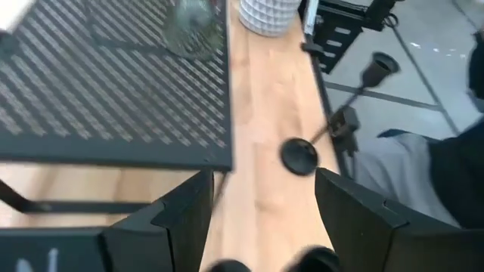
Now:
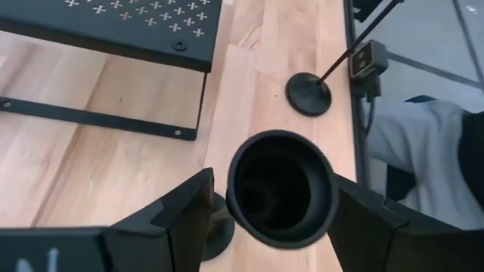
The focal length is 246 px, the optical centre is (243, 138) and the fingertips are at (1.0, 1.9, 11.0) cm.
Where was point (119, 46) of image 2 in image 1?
[160, 165]
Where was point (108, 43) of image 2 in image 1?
[150, 164]
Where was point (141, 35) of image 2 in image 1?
[176, 155]
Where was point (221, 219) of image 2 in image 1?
out of view
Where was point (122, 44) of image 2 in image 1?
[161, 164]
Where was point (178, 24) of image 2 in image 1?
[205, 140]
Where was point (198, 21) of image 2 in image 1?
[220, 135]
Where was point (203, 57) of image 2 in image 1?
[227, 164]
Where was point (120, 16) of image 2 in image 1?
[163, 143]
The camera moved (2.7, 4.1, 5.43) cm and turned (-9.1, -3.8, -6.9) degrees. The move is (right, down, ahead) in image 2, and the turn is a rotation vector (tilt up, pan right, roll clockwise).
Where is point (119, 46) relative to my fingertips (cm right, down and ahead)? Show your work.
Same point in image 1: (160, 165)
Lens distortion: small
With the camera's turn undone = (160, 165) rotated by (9.1, 3.8, 6.9) degrees = (178, 117)
Shift in y = 117 - 46 = 71 px
Pixels from centre = 117 - 138 = -21 px
Depth = (focal length * move down - pixels from centre * move ahead) / shift = (246 * 4.1 - (-21) * 5.43) / 71 = (1008.6 - (-114.03)) / 71 = 1122.63 / 71 = 15.8 cm
Right of the camera: about -8.1 cm
Down from the camera: about -6.0 cm
From the fingertips = (right, down, depth) - fingertips = (-8.1, -6.0, 15.8) - (1.0, 1.9, 11.0) = (-9.1, -7.9, 4.8) cm
Would closing now pinch that exact spot? no
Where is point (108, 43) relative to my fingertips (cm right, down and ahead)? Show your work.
Same point in image 1: (150, 164)
Lens distortion: small
With the camera's turn undone = (150, 164) rotated by (9.1, 3.8, 6.9) degrees = (168, 115)
Shift in y = 115 - 43 = 72 px
Pixels from centre = 115 - 138 = -23 px
Depth = (focal length * move down - pixels from centre * move ahead) / shift = (246 * 4.1 - (-23) * 5.43) / 72 = (1008.6 - (-124.89)) / 72 = 1133.49 / 72 = 15.7 cm
Right of the camera: about -8.7 cm
Down from the camera: about -6.2 cm
From the fingertips = (right, down, depth) - fingertips = (-8.7, -6.2, 15.7) - (1.0, 1.9, 11.0) = (-9.7, -8.1, 4.7) cm
Would closing now pinch that exact spot? no
